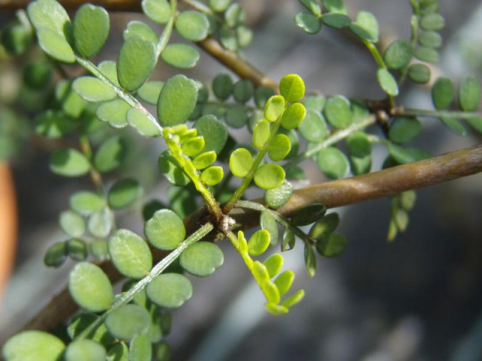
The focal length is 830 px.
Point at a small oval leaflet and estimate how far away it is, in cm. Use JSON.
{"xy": [90, 29], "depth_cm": 12.5}
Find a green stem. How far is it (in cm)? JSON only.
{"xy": [147, 278], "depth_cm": 12.2}
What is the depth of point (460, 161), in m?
0.12
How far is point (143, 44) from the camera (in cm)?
12.2
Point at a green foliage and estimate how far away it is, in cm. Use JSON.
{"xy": [90, 287], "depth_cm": 11.5}
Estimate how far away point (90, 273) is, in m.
0.12
